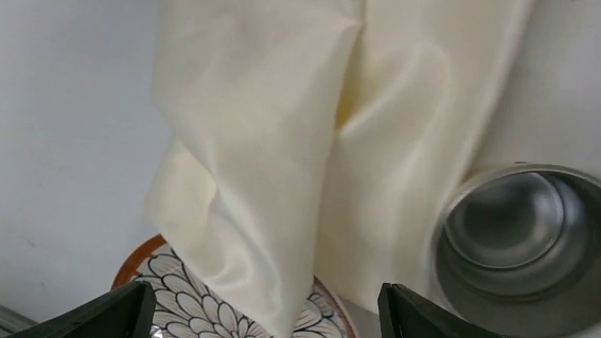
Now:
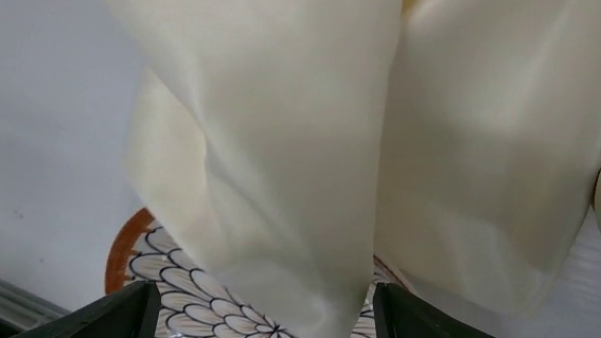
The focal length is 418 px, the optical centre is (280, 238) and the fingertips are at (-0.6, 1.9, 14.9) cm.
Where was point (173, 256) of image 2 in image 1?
[165, 280]
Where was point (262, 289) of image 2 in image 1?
[237, 291]
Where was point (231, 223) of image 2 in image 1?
[222, 247]
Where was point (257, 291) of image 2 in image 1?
[233, 293]
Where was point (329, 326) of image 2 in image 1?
[283, 315]
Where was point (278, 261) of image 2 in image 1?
[253, 273]
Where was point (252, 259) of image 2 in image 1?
[235, 272]
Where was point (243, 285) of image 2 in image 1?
[224, 288]
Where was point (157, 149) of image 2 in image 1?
[174, 195]
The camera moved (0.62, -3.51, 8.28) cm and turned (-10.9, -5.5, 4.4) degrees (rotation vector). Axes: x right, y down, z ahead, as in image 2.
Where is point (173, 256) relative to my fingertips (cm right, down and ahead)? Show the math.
Same point in image 1: (165, 280)
Lens distortion: small
Without the rotation = (165, 280) rotated by (10.9, 5.5, -4.4) degrees = (208, 207)
Disparity in y = 207 - 256 = -49 px
Pixels from centre = 207 - 238 = -31 px
Depth = (focal length · move down - pixels from centre · move ahead) / disparity = (418 · (-3.51) - (-31) · 8.28) / (-49) = (-1467.18 - (-256.68)) / (-49) = -1210.5 / (-49) = 24.7 cm
Right of the camera = (x - centre x) · depth / focal length = (173 - 280) · 24.7 / 418 = -6.3 cm
Down from the camera = (y - centre y) · depth / focal length = (256 - 238) · 24.7 / 418 = 1.1 cm
Offset = (right, down, depth) - fingertips = (-6.3, 1.1, 24.7) - (-0.6, 1.9, 14.9) = (-5.7, -0.8, 9.8) cm
Between the fingers? no
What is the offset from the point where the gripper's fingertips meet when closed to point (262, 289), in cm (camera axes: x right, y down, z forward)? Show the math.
Same point in image 1: (237, 291)
Lens distortion: small
Without the rotation = (237, 291) rotated by (10.9, 5.5, -4.4) degrees = (279, 213)
Disparity in y = 213 - 289 = -76 px
Pixels from centre = 213 - 238 = -25 px
Depth = (focal length · move down - pixels from centre · move ahead) / disparity = (418 · (-3.51) - (-25) · 8.28) / (-76) = (-1467.18 - (-207)) / (-76) = -1260.18 / (-76) = 16.6 cm
Right of the camera = (x - centre x) · depth / focal length = (262 - 280) · 16.6 / 418 = -0.7 cm
Down from the camera = (y - centre y) · depth / focal length = (289 - 238) · 16.6 / 418 = 2.0 cm
Offset = (right, down, depth) - fingertips = (-0.7, 2.0, 16.6) - (-0.6, 1.9, 14.9) = (-0.1, 0.1, 1.7) cm
Between the fingers? maybe
